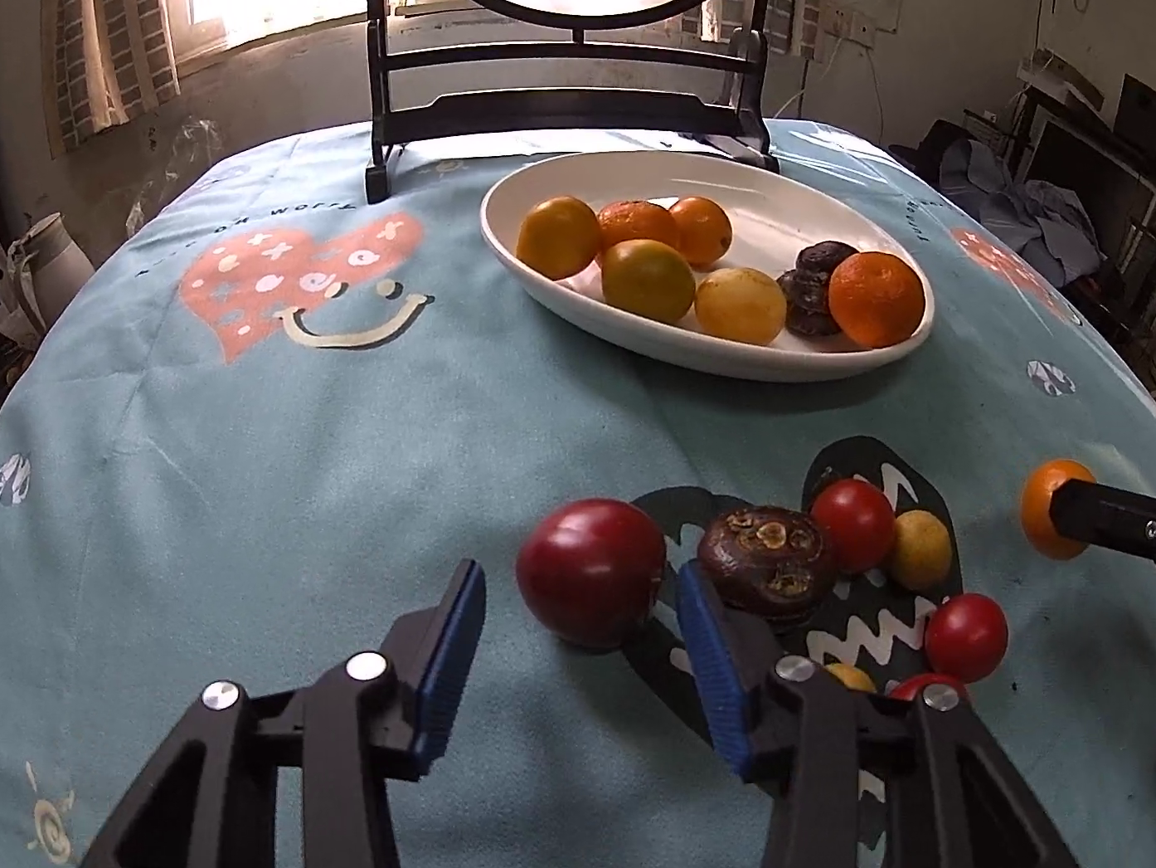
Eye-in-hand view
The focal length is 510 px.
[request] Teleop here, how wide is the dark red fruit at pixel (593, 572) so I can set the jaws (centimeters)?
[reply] Around 3.6 cm across.
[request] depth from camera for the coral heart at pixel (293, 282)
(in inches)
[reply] Its depth is about 9.4 in.
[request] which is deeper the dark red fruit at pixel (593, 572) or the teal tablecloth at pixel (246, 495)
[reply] I think the teal tablecloth.
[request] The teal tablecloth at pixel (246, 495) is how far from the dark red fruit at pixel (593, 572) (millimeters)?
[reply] They're about 128 mm apart.
